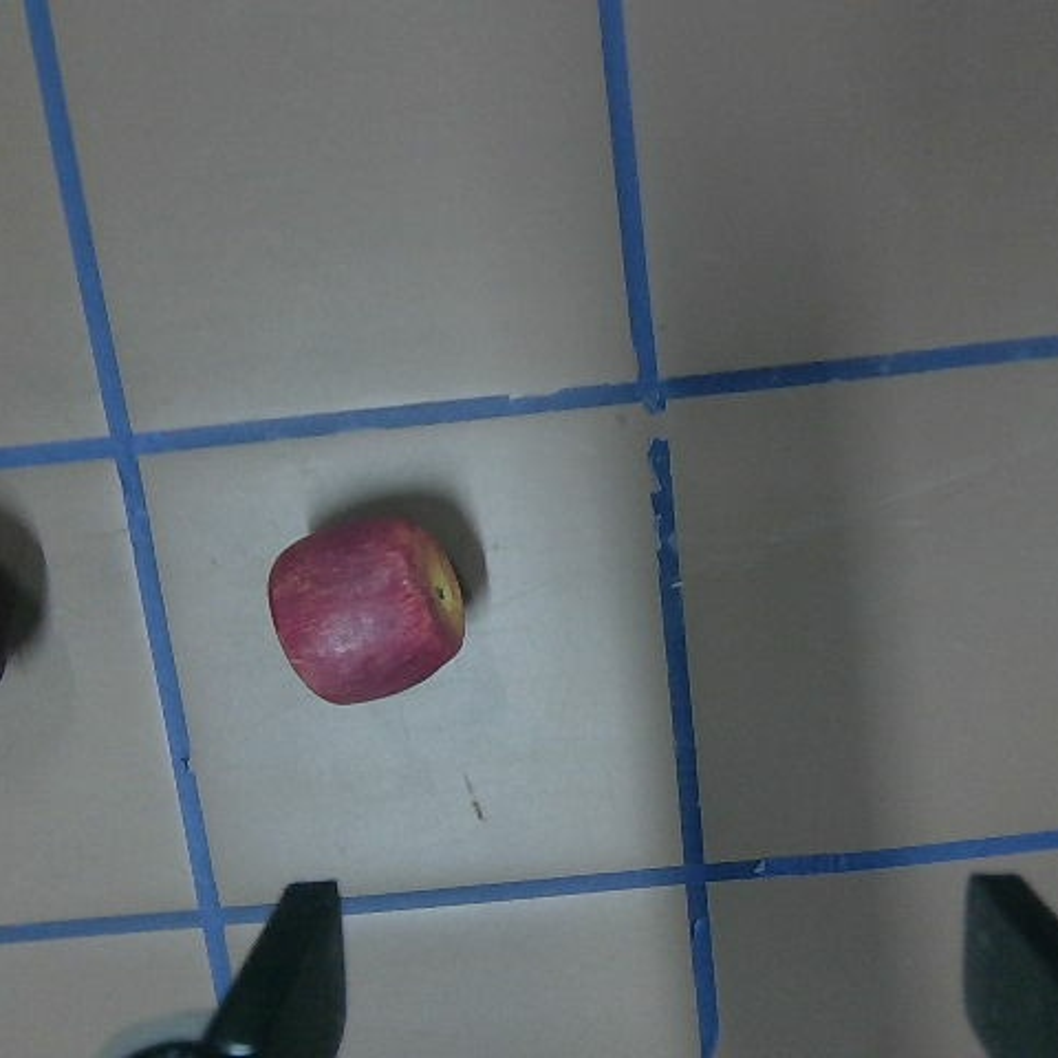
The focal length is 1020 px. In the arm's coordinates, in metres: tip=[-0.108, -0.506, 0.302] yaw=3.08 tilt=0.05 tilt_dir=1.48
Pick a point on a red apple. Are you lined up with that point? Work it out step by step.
Red apple: pixel (364, 594)
Going straight down, the gripper lands at: (600, 547)
Error right in the picture ≈ -0.096 m
Error up in the picture ≈ -0.006 m
Picture right, in the arm's axes = (cos(yaw), sin(yaw)) = (cos(3.08), sin(3.08)) = (-0.998, 0.062)
Picture up, in the arm's axes = (-sin(yaw), cos(yaw)) = (-0.062, -0.998)
Move = error right × picture right + error up × picture up = -0.096 × (-0.998, 0.062) + (-0.006) × (-0.062, -0.998) = (0.096, 0.000) m
Goal = tip + move = (-0.108, -0.506) + (0.096, 0.000) = (-0.012, -0.506) m
Distance to move = √(0.096² + 0.000²) = 0.096 m
Lined up (within 0.02 m)? 0.096 ≥ 0.02, so no
